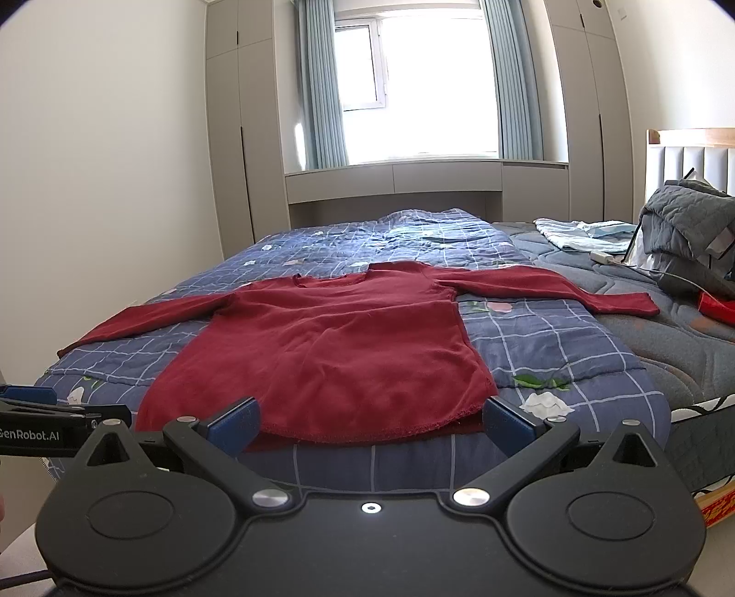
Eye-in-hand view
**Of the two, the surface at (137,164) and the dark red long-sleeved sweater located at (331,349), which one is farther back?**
The surface at (137,164) is the farther one.

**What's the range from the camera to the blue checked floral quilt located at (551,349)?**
Around 0.35 m.

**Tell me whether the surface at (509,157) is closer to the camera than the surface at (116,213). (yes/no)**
No.

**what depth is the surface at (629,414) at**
Roughly 0.24 m from the viewpoint.

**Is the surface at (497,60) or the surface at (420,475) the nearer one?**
The surface at (420,475) sits closer.

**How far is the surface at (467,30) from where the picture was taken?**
About 1.95 m.

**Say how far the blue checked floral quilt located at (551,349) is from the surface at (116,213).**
About 1.81 m apart.

